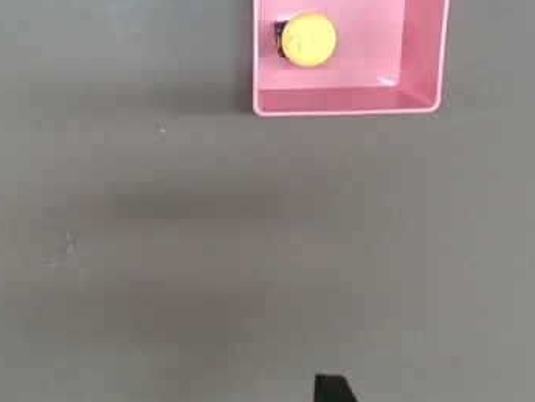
(1) Pulling the pink tray at 386,10 to centre it in the picture: is the trailing edge its right or left side?
Solution: right
(2) Hit the pink tray at 386,10 sideways toward the nearest side edge of the frame. Which way is that, right or left?
Solution: right
